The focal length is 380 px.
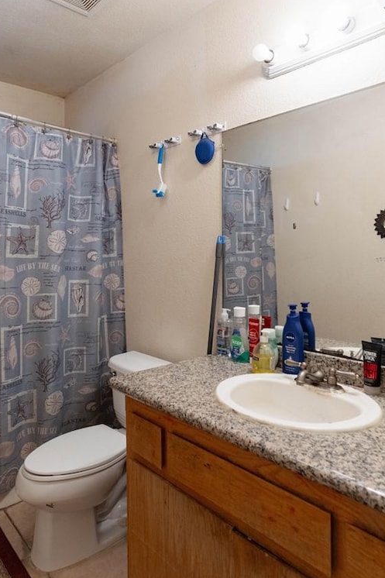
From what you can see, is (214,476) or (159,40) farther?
(159,40)

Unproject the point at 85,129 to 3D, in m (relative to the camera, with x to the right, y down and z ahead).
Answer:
(-0.74, -1.11, 2.52)

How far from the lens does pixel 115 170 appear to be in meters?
2.25

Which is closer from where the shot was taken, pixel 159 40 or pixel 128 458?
pixel 128 458

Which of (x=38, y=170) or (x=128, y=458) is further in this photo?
(x=38, y=170)

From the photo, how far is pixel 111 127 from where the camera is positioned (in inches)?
89.9

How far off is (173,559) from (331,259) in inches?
42.0

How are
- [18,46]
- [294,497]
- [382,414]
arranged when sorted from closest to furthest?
[294,497] < [382,414] < [18,46]

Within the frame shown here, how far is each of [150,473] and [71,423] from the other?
3.60 feet

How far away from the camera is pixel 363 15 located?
114 centimetres

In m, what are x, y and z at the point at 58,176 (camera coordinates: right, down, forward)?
(-0.75, -0.63, 2.05)

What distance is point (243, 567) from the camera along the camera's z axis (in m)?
0.99

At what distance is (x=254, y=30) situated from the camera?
4.79ft

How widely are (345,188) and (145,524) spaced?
1302 mm

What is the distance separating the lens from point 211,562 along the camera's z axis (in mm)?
1071

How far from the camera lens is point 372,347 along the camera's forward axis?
1174 mm

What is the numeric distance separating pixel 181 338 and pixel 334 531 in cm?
122

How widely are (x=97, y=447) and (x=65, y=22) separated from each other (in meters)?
2.03

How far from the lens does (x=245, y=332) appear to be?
1585 mm

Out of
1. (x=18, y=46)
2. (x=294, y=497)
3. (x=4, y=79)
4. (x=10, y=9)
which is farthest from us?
(x=4, y=79)

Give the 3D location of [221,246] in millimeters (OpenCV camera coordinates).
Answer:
(128, -194, 1670)

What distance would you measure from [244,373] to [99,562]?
3.39 ft

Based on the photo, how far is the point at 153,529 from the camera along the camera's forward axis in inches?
49.4
